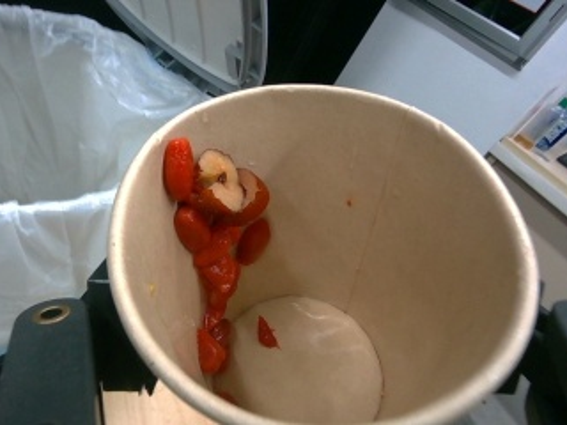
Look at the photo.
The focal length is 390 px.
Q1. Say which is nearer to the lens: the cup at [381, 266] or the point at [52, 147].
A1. cup at [381, 266]

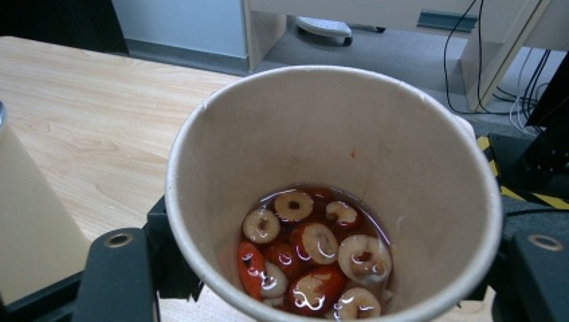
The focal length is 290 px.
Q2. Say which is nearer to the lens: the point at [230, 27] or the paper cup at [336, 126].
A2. paper cup at [336, 126]

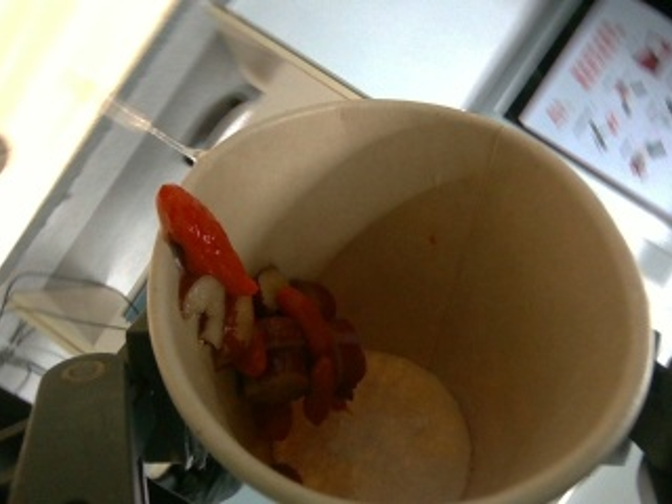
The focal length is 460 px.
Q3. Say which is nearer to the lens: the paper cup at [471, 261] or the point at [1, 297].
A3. paper cup at [471, 261]

